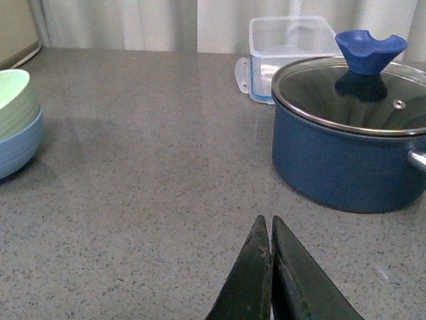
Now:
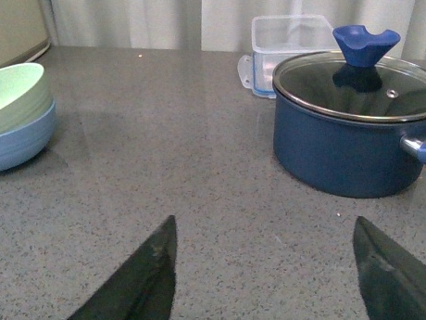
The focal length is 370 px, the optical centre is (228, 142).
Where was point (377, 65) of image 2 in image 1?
[382, 72]
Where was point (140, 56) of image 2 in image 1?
[134, 58]
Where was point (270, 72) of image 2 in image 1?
[269, 78]
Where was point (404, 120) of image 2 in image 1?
[412, 133]
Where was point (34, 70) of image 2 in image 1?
[20, 78]
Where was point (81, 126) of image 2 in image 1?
[71, 134]
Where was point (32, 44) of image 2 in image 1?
[22, 47]
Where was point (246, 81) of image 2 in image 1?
[244, 85]
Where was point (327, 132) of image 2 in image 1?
[330, 145]
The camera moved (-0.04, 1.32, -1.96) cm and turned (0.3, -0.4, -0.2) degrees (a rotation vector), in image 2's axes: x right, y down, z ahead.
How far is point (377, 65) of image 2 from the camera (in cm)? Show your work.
Same point in image 1: (382, 72)
Lens distortion: small
With the camera's turn undone = (382, 72) rotated by (-0.3, 0.4, 0.2) degrees = (385, 74)
Disparity in y = 74 − 65 = 9 px, too small to triangulate
Depth ≈ 39.1 cm
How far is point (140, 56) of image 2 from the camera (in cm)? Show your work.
Same point in image 1: (134, 58)
Lens distortion: small
With the camera's turn undone = (134, 58) rotated by (-0.3, 0.4, 0.2) degrees = (137, 60)
Disparity in y = 60 − 56 = 4 px, too small to triangulate
Depth ≈ 71.6 cm
